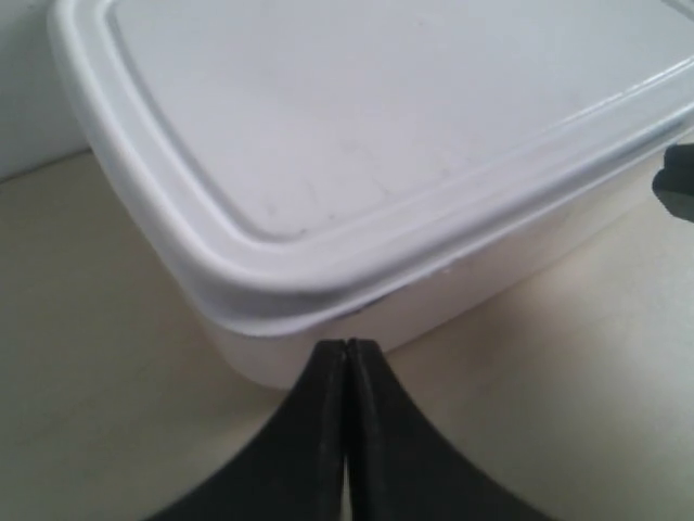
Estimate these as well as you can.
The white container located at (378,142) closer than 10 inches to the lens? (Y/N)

Y.

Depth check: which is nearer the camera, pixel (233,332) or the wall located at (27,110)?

Pixel (233,332).

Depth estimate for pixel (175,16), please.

Around 5.8 inches.

